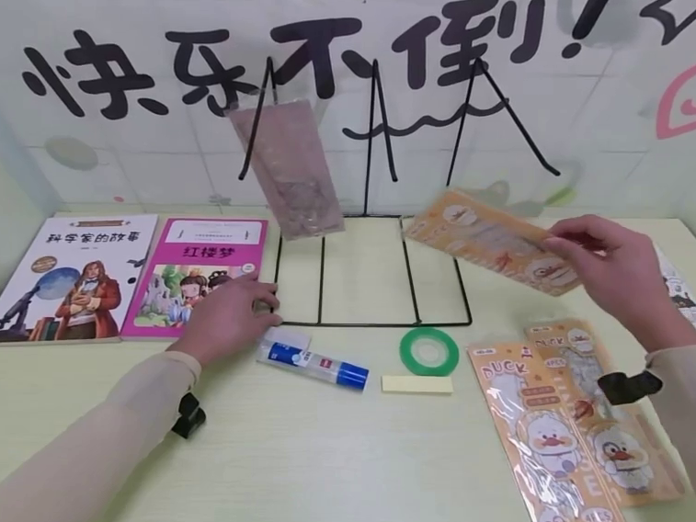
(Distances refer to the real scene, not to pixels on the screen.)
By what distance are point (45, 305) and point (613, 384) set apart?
25.05 inches

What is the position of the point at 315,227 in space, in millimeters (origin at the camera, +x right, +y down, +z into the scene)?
(-43, -50, 559)

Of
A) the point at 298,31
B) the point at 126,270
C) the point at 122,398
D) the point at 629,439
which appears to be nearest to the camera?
the point at 122,398

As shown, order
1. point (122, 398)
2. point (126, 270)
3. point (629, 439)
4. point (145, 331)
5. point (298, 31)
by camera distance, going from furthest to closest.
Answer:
point (126, 270)
point (145, 331)
point (629, 439)
point (298, 31)
point (122, 398)

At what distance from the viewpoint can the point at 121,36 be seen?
1.330 ft

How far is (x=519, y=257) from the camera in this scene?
455 millimetres

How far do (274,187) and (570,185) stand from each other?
434 mm

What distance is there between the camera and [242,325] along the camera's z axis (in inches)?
17.97

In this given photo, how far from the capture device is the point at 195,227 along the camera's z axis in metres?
0.625

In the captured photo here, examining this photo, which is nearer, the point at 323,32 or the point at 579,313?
the point at 323,32

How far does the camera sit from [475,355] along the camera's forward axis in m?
0.520

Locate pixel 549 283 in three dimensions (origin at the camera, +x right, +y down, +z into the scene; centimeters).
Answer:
(22.2, 2.6, 48.3)

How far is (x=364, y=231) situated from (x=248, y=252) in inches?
6.77

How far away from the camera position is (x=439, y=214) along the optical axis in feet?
1.351

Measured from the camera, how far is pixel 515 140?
22.10 inches

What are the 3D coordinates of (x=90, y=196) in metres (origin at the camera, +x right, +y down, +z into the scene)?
(-0.388, -0.109, 0.625)

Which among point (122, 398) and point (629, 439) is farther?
point (629, 439)

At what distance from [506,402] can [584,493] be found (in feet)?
0.337

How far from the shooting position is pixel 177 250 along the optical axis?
0.597 metres

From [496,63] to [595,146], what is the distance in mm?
209

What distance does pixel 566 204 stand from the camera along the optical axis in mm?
657

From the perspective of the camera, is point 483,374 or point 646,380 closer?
point 646,380

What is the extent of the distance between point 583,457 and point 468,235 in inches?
10.42
